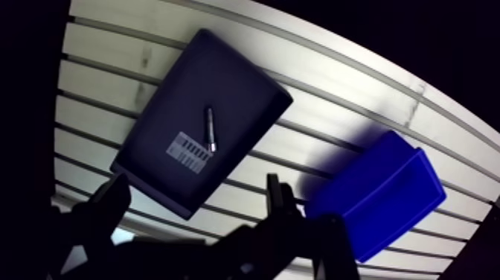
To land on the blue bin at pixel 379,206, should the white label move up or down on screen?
Down
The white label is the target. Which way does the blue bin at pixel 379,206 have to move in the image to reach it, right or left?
Left
